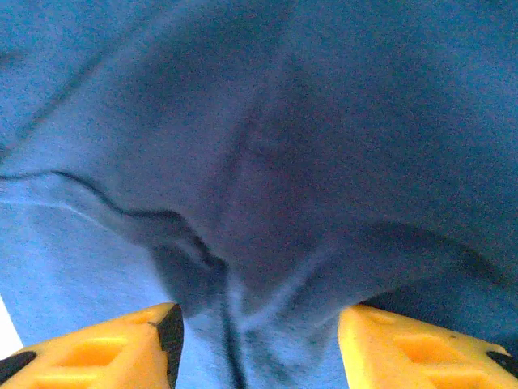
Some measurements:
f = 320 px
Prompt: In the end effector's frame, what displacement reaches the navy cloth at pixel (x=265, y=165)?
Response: Right: 1 millimeter, up: 42 millimeters, forward: 14 millimeters

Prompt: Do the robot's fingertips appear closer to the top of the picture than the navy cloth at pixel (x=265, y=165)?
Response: No

